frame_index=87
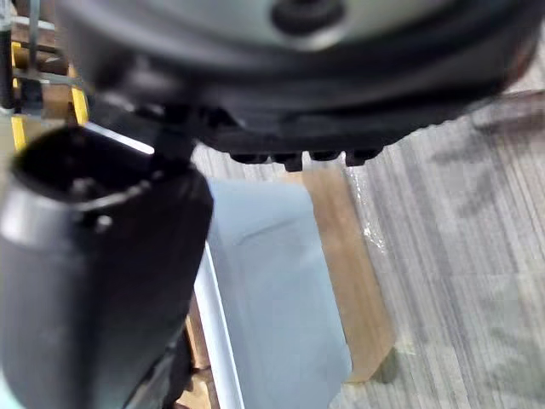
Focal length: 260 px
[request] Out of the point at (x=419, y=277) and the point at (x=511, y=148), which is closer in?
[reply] The point at (x=511, y=148)
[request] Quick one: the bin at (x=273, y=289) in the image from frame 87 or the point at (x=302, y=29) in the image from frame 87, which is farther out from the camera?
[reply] The bin at (x=273, y=289) in the image from frame 87
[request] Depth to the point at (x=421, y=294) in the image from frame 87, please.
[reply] 27.5 inches
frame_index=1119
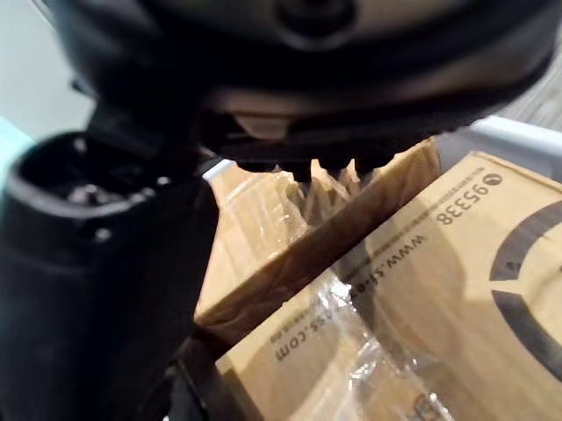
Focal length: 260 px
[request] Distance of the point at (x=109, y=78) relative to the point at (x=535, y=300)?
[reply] 6.8 inches
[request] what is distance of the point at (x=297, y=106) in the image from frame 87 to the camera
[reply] 2.1 inches
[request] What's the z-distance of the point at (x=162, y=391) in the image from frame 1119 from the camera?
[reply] 2.7 inches
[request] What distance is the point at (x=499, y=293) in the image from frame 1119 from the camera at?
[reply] 4.9 inches
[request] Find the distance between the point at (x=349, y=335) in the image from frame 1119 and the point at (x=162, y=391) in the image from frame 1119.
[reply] 3.8 inches
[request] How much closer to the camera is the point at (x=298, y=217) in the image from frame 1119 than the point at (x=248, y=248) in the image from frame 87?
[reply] 9.8 inches
